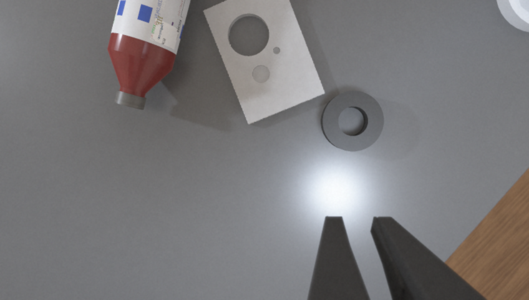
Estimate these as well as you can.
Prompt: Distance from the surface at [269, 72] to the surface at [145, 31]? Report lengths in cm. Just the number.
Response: 13

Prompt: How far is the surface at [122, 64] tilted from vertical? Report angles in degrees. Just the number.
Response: 57

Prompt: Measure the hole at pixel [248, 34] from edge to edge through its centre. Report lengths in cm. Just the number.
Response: 5

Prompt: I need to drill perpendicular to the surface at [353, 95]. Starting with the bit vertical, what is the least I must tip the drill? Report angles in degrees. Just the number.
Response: 0

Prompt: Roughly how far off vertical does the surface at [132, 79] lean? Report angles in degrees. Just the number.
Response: 55

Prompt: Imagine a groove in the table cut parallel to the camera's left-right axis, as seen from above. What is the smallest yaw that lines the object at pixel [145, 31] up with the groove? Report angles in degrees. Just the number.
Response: 74

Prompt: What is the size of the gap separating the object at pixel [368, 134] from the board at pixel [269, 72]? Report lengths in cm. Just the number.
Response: 1

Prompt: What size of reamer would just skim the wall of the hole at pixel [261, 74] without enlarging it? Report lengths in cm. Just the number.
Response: 2

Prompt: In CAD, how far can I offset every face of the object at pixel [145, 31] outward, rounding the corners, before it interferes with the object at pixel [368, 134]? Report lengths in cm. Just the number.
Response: 17

